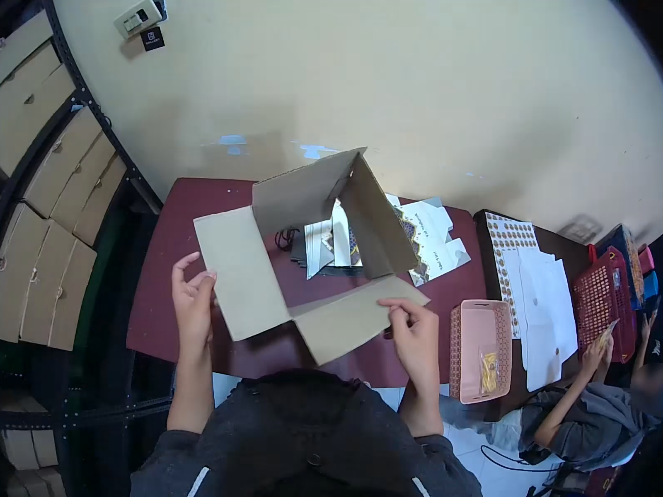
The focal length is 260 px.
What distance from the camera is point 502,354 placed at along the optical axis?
2.191ft

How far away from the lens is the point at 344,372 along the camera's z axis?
62.9 cm

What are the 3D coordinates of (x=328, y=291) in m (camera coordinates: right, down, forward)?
(-0.010, 0.129, 0.764)

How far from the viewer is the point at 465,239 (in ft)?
2.838

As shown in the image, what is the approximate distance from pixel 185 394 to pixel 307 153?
66.1cm

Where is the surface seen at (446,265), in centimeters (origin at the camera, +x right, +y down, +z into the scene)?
(40.0, 5.8, 81.4)

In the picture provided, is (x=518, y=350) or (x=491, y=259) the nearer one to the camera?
(x=518, y=350)

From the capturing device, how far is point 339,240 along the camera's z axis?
753 millimetres

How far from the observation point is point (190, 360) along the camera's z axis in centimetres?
29.2

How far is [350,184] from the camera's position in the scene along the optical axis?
474 millimetres

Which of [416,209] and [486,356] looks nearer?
[486,356]

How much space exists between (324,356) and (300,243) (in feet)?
1.504

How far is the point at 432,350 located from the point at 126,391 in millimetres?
1103

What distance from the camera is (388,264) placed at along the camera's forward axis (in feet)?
1.477

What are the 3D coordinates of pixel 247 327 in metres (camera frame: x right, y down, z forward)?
(-0.117, 0.112, 0.330)

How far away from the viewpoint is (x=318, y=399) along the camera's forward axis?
310mm

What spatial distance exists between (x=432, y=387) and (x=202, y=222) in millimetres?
425

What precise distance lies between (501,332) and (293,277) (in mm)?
742

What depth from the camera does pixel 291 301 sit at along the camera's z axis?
2.559 ft

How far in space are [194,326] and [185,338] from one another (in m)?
0.027
